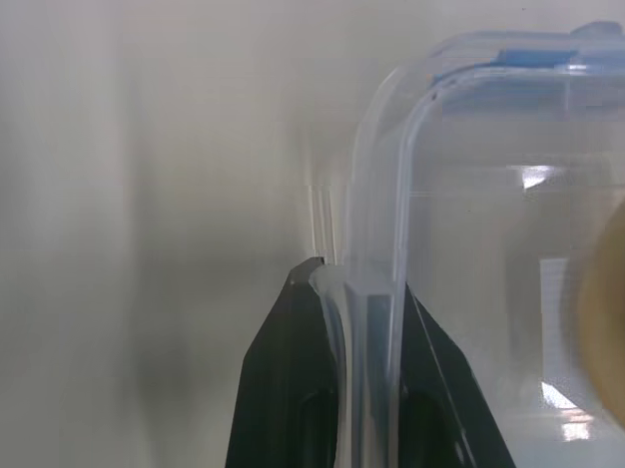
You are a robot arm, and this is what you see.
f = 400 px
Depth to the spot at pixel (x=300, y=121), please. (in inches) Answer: 4.7 inches
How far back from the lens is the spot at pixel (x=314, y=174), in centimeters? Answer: 12.0 centimeters
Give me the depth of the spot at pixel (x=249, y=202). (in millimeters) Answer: 117 millimeters
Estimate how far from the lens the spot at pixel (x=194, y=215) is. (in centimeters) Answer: 11.5 centimeters
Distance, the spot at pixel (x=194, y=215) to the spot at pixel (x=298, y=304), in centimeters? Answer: 5.5 centimeters
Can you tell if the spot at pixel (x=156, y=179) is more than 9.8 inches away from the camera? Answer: no
